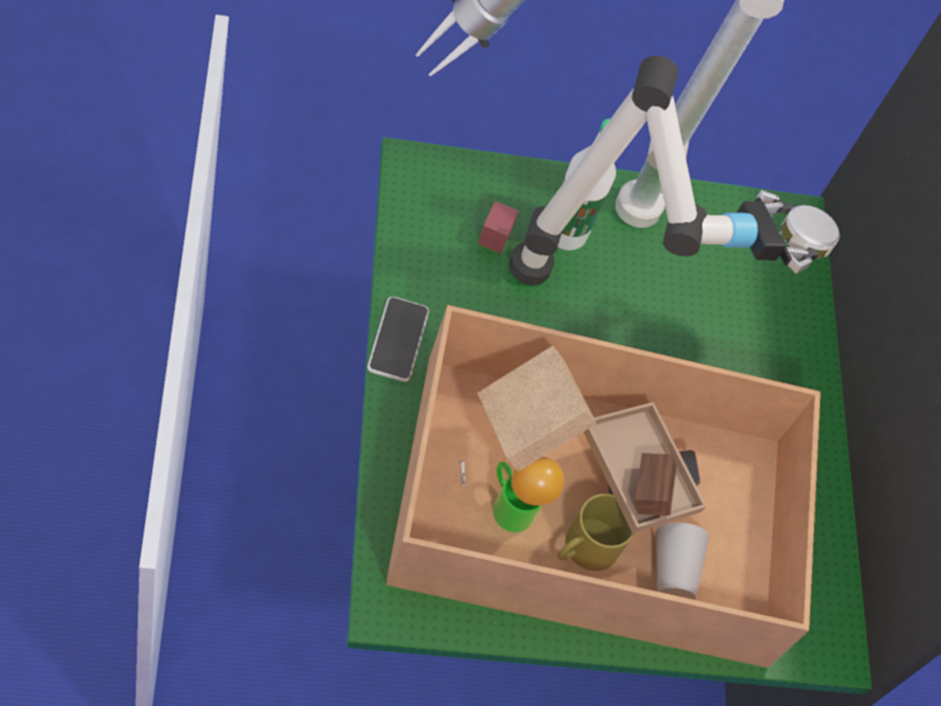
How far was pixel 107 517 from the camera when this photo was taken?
3.112m

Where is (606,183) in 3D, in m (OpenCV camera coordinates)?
(0.221, -0.275, 2.635)

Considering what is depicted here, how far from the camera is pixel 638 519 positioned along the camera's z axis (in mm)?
2451

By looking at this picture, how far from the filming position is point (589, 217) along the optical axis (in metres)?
2.710

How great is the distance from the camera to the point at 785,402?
2.569m

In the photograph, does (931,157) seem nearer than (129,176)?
Yes

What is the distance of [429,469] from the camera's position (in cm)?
253.5

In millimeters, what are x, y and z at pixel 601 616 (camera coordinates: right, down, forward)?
(194, 391, 2408)

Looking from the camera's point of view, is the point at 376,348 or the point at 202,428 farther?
the point at 202,428

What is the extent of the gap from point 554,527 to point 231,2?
1798 mm

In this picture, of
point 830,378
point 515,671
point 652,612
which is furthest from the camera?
point 515,671

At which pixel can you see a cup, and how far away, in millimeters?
(680, 558), 2457 millimeters

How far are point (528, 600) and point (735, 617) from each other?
30.3cm

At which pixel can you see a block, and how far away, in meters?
(498, 226), 2.719 meters

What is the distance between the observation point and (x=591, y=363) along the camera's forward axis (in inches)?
100.65

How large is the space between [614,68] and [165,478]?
2060 millimetres

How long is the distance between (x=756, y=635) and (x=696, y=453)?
36.3cm

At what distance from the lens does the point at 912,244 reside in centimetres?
254.0

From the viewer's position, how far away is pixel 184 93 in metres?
3.630
